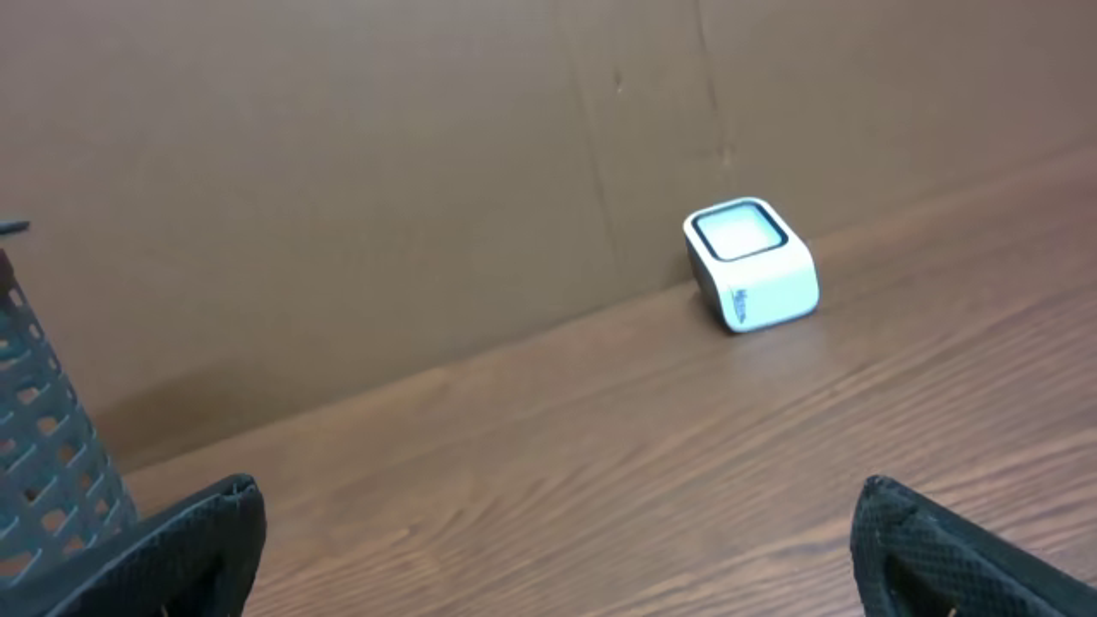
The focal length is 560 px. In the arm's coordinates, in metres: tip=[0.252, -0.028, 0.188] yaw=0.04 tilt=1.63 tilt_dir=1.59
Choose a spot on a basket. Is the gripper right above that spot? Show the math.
Basket: pixel (41, 448)
Where the gripper would land: below the image
Offset right in the image ~ -0.314 m
Offset up in the image ~ 0.185 m
Image right, in the arm's axes = (cos(yaw), sin(yaw)) = (cos(0.04), sin(0.04)) = (0.999, 0.040)
Image up, in the arm's axes = (-sin(yaw), cos(yaw)) = (-0.040, 0.999)
Move = offset right * image right + offset up * image up = -0.314 * (0.999, 0.040) + 0.185 * (-0.040, 0.999) = (-0.321, 0.172) m
Target = tip + move = (0.252, -0.028) + (-0.321, 0.172) = (-0.069, 0.144) m
Length of the move = sqrt((-0.321)**2 + 0.172**2) = 0.364 m
Lined up (within 0.02 m)? 0.364 >= 0.02, so no
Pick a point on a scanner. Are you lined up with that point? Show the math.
Scanner: pixel (751, 266)
Where the gripper would land: below the image
Offset right in the image ~ 0.150 m
Offset up in the image ~ 0.401 m
Image right, in the arm's axes = (cos(yaw), sin(yaw)) = (cos(0.04), sin(0.04)) = (0.999, 0.040)
Image up, in the arm's axes = (-sin(yaw), cos(yaw)) = (-0.040, 0.999)
Move = offset right * image right + offset up * image up = 0.150 * (0.999, 0.040) + 0.401 * (-0.040, 0.999) = (0.134, 0.407) m
Target = tip + move = (0.252, -0.028) + (0.134, 0.407) = (0.386, 0.379) m
Length of the move = sqrt(0.134**2 + 0.407**2) = 0.428 m
Lined up (within 0.02 m)? 0.428 >= 0.02, so no
